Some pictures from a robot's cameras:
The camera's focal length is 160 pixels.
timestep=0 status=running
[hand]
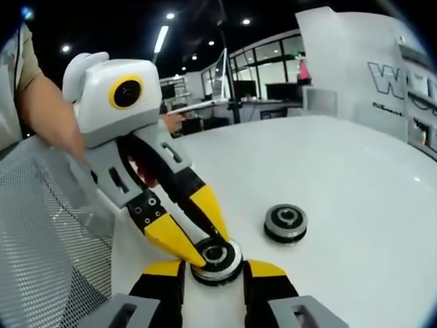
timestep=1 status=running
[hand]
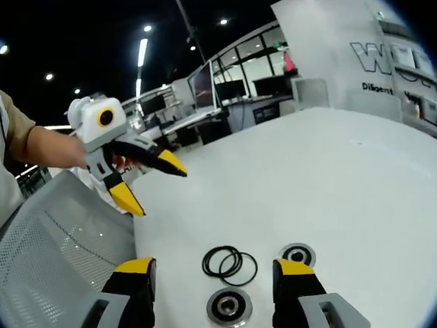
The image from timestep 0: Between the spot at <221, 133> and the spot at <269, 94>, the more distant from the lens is the spot at <269, 94>.
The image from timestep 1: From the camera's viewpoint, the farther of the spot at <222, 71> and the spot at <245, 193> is the spot at <222, 71>.
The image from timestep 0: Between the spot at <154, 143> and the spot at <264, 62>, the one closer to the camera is the spot at <154, 143>.
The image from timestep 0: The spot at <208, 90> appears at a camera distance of 4.50 m.
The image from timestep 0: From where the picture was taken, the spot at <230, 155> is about 0.36 m away.
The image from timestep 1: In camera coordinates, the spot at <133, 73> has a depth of 3.16 m.
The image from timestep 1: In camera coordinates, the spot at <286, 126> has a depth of 0.63 m.
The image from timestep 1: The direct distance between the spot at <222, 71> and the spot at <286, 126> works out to 4.12 m.
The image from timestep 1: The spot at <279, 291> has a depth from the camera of 0.06 m.
